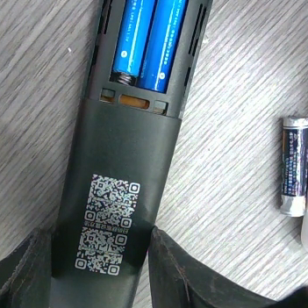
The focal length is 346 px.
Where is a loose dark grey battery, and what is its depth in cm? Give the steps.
Location: (295, 164)
Edges: (293, 217), (296, 116)
Span in the image = √((296 − 293)² + (217 − 116)²) = 101 px
Actual span ≈ 4.3 cm
Depth = focal length × actual span ÷ span in the image = 346 × 4.3 ÷ 101 = 14.7 cm
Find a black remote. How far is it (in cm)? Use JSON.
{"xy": [117, 200], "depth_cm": 13.3}
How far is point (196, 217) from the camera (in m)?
0.154
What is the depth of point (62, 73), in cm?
13.3
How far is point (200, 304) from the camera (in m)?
0.069
